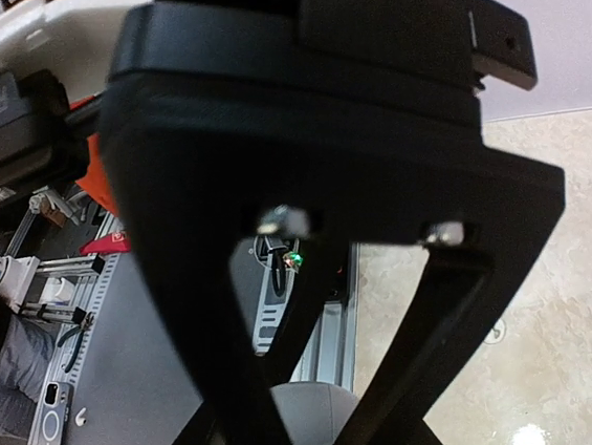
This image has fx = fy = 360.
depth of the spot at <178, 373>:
43.2 centimetres
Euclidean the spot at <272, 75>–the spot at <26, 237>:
333.2 centimetres
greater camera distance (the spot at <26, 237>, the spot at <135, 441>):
the spot at <26, 237>
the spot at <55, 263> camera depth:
70.0 centimetres
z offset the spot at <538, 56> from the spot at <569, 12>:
6.9 centimetres
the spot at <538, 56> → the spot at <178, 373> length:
68.3 centimetres
